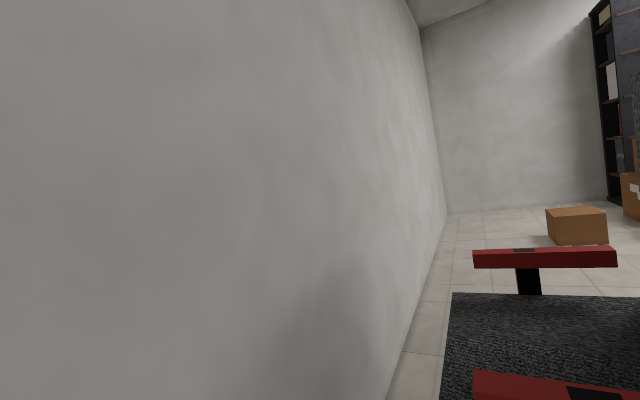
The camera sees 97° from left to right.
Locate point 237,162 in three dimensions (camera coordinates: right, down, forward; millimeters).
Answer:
(-201, -91, 698)

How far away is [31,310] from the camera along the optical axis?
0.356 metres

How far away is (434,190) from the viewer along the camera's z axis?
376.0cm

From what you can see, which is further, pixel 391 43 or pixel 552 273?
pixel 391 43

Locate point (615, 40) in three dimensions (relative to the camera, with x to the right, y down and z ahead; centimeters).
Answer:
(316.4, -170.8, 307.2)

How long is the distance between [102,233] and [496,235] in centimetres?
372.3

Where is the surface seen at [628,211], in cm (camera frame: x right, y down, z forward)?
(327.0, 12.2, 304.1)

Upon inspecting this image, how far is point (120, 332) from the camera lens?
1.434 feet

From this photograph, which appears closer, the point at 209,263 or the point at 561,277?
the point at 209,263

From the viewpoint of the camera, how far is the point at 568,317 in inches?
29.91

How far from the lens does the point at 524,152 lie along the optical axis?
4156 mm

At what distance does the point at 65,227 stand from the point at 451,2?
489.5 cm

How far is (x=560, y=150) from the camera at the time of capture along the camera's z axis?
13.011ft

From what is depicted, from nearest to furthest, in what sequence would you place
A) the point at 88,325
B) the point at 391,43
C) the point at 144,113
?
the point at 88,325, the point at 144,113, the point at 391,43

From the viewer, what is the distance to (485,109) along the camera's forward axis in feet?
14.057

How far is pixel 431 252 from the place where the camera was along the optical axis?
2.958 meters

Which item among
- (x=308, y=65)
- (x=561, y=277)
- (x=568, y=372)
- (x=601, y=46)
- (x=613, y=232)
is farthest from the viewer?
(x=601, y=46)

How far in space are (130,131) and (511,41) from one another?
5075 millimetres

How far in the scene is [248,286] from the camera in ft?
2.226

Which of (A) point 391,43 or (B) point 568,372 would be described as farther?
(A) point 391,43

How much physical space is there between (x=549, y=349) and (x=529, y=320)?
0.123 meters

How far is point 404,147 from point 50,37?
2.322 m

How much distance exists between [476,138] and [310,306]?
445.4 cm
